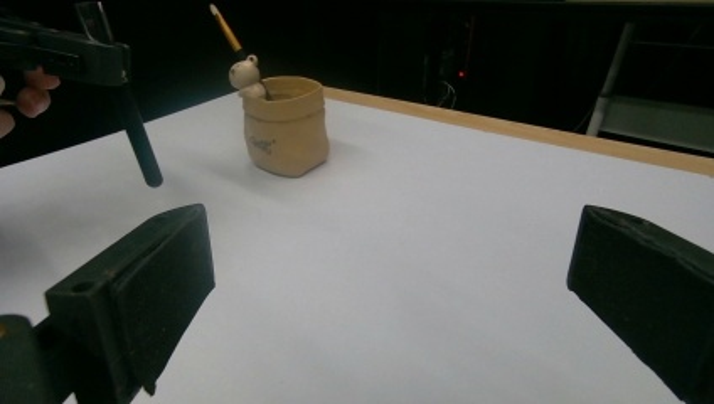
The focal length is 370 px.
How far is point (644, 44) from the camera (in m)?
1.228
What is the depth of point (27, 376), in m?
0.046
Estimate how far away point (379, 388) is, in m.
0.176
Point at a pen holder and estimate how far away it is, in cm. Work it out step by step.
Pixel: (283, 130)
Edge pixels: (244, 128), (323, 124)
Size in the image = √((323 − 244)² + (128 − 124)²) = 79 px
Physical size ≈ 7.4 cm
Depth = focal length × physical size / size in the image = 370 × 7.4 / 79 = 34.7 cm
